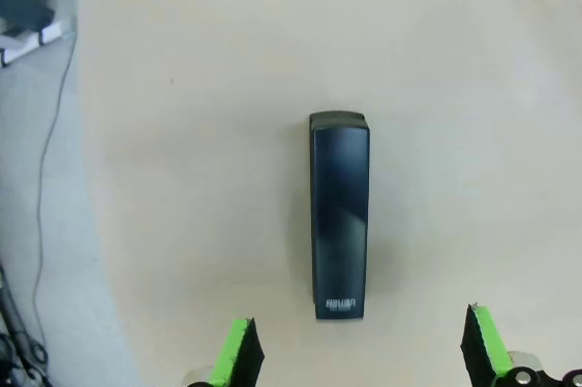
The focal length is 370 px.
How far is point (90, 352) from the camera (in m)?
1.10
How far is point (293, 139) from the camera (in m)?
0.22
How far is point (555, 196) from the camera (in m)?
0.24
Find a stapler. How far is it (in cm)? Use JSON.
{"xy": [339, 216], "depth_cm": 18.3}
